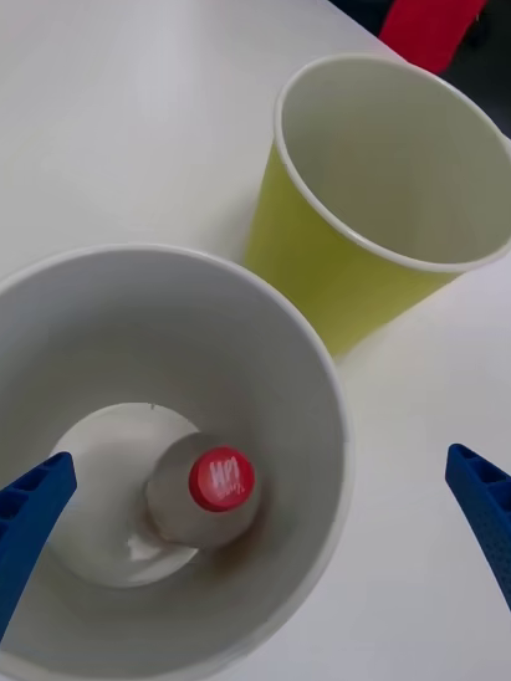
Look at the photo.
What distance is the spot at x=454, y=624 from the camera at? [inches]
~17.7 inches
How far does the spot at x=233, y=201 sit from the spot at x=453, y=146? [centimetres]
~26.8 centimetres
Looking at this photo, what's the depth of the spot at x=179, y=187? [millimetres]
~585 millimetres
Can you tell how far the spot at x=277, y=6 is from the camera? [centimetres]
~78.0 centimetres
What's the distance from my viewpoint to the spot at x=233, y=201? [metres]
~0.593 metres
